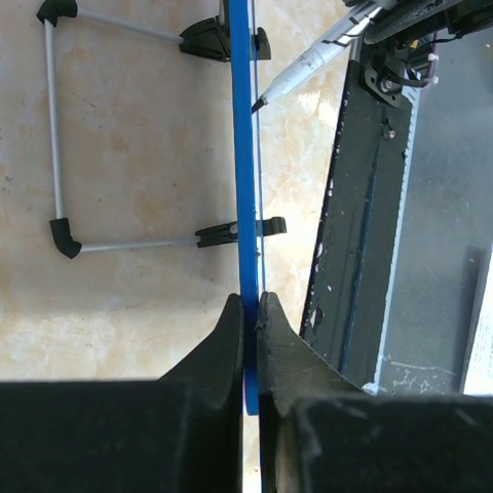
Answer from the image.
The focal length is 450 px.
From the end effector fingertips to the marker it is 11 centimeters.
